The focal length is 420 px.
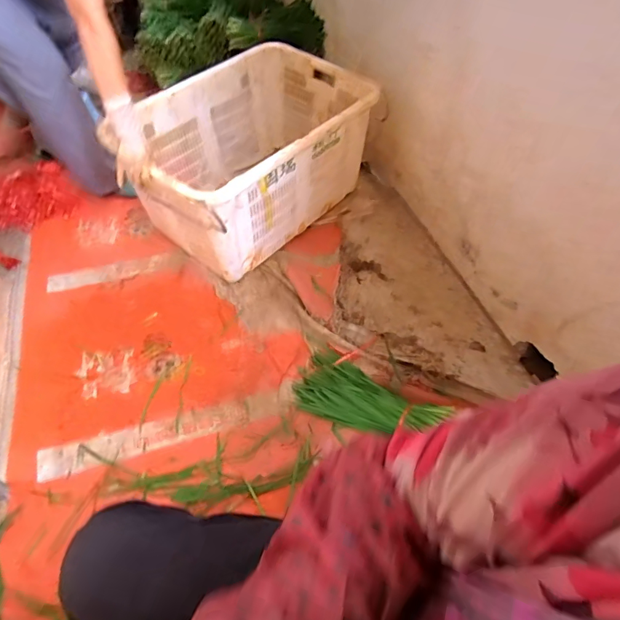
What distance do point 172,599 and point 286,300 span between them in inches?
32.77

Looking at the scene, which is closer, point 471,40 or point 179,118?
point 471,40

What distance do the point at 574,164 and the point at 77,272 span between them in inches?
48.23

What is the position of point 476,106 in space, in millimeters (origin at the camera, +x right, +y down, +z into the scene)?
(369, -451, 931)

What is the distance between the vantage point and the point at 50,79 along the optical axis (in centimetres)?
109.2

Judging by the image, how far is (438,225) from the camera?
122.7cm

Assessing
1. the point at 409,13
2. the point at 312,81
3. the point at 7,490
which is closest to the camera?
the point at 7,490

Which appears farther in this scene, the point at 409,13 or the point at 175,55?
the point at 175,55

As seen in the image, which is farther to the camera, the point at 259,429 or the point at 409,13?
the point at 409,13

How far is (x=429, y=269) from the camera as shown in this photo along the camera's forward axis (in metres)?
1.246

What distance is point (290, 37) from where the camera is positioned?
1.578m

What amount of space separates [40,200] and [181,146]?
18.75 inches

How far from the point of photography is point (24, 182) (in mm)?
1344

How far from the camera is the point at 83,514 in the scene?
0.806 meters

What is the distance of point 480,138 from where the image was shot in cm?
95.6

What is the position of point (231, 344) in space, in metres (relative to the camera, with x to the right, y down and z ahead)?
(-0.200, 0.089, 1.071)

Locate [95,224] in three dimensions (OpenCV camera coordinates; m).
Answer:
(-0.668, -0.265, 1.305)

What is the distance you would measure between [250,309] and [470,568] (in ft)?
3.080

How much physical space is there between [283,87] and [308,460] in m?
1.146

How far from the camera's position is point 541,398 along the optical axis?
0.728 feet

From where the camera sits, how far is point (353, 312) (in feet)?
3.775

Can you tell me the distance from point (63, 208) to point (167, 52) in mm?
708

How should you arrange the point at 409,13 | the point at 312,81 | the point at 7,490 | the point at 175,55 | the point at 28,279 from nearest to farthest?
the point at 7,490, the point at 409,13, the point at 28,279, the point at 312,81, the point at 175,55
